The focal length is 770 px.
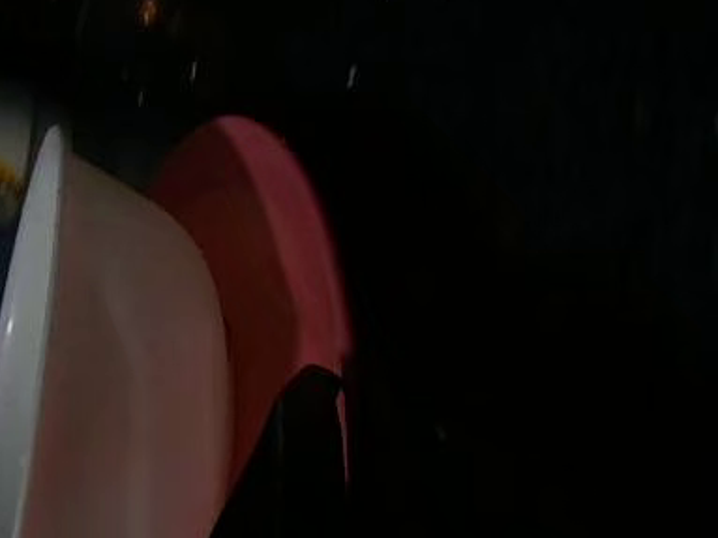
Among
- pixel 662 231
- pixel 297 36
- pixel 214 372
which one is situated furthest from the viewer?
pixel 297 36

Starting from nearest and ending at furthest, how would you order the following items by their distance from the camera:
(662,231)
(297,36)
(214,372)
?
(662,231)
(214,372)
(297,36)

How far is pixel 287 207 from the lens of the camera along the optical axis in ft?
0.481

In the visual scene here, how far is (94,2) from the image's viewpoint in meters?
0.408

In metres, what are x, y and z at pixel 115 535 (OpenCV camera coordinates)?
(-0.042, 0.046, 0.128)

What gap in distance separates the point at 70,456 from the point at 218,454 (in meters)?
0.035

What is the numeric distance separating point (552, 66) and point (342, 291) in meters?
0.051

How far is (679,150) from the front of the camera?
0.108 meters

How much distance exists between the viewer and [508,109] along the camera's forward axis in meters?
0.139

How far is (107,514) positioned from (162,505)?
13 millimetres

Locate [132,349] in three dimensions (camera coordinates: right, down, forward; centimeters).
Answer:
(-4.0, 1.4, 13.2)

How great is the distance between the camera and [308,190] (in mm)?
141

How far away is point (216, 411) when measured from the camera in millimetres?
147

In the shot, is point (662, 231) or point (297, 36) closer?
point (662, 231)

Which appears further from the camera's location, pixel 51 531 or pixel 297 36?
pixel 297 36

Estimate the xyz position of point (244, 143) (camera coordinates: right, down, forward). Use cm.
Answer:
(-2.5, -2.7, 16.6)

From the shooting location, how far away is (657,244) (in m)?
0.109

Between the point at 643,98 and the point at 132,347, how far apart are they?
0.300ft

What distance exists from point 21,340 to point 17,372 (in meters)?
0.011

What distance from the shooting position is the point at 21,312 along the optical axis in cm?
22.6

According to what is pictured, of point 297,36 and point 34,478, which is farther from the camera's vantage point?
point 297,36

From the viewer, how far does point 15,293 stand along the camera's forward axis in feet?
0.743

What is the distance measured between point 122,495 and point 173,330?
0.104ft
